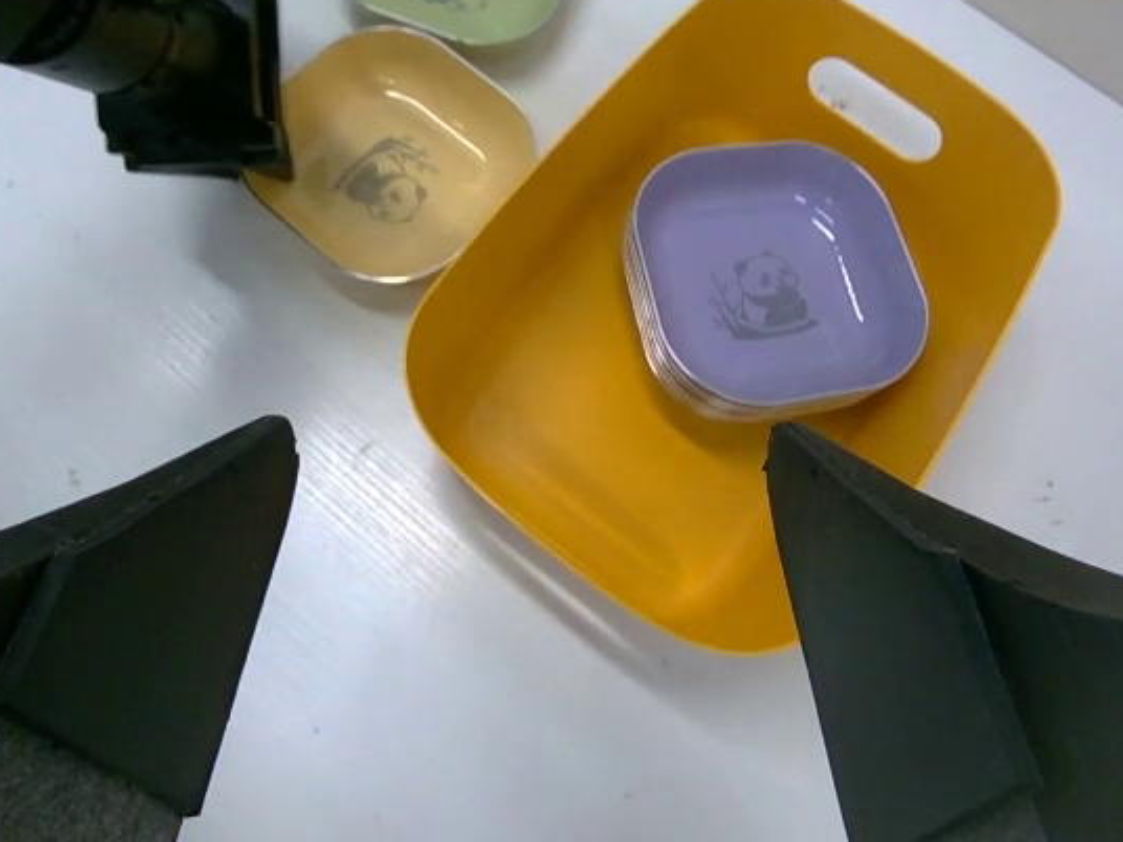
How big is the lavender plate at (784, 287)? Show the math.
Physical span ≈ 13.8 cm
Opposite edges: (650, 304), (905, 246)
Span in the image = sqrt((905 - 650)^2 + (304 - 246)^2) = 262 px
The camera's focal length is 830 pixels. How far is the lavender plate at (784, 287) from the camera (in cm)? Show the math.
Distance from the camera = focal length * physical span / span in the image = 830 * 13.8 / 262 = 43.7 cm
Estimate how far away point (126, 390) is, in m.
0.420
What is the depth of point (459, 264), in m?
0.346
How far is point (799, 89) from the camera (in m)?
0.467
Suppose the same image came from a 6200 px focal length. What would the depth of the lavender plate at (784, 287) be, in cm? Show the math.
Distance from the camera = focal length * physical span / span in the image = 6200 * 13.8 / 262 = 326.6 cm
